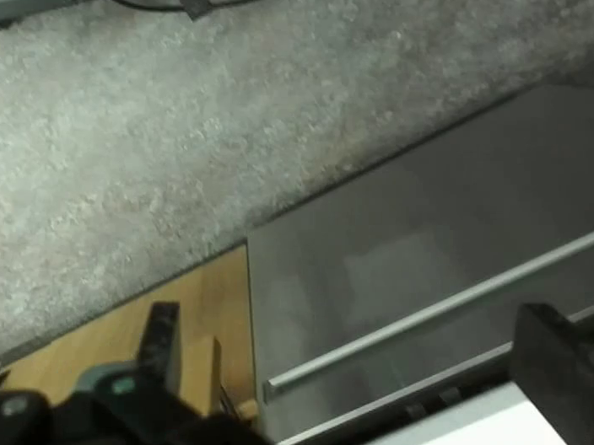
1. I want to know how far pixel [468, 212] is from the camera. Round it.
It's 0.8 m away.
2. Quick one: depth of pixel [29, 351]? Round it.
Around 1.4 m.
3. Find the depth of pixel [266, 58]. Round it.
1.3 m.
